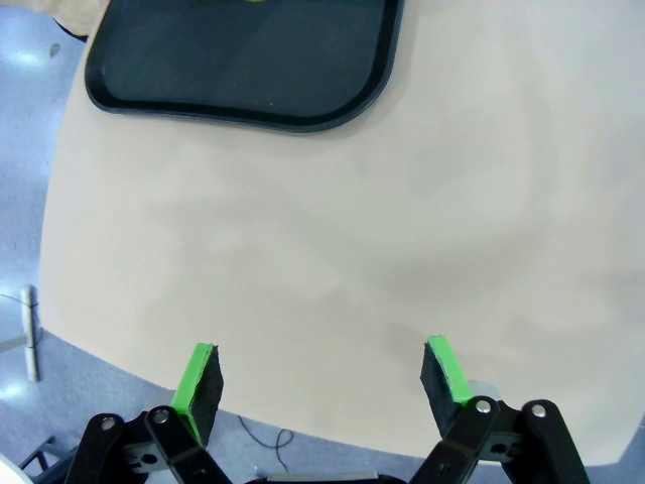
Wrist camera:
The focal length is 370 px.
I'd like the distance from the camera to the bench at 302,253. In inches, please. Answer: 9.6 in.
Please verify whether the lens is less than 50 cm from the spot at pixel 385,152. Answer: Yes.
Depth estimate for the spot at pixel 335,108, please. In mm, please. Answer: 233 mm.
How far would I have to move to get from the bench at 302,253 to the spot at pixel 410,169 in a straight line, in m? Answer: 0.090 m.
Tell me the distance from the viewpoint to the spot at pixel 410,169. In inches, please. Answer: 9.1 in.
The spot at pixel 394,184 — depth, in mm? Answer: 233 mm.
